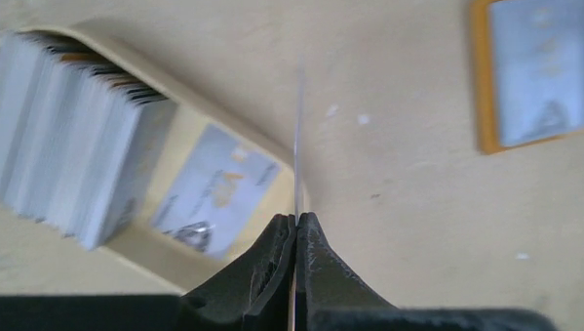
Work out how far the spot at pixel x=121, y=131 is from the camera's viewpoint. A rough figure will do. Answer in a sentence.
The depth is 0.21m.
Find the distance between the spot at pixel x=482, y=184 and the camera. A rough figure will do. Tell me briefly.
About 0.29m.
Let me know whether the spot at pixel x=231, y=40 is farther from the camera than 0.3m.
No
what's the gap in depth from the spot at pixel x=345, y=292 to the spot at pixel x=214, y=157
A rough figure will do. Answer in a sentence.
The spot at pixel x=214, y=157 is farther by 0.19m.
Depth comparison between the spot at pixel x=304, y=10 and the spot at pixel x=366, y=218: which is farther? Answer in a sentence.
The spot at pixel x=366, y=218 is further.
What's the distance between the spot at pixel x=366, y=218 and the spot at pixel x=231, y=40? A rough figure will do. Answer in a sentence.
It's about 0.15m.
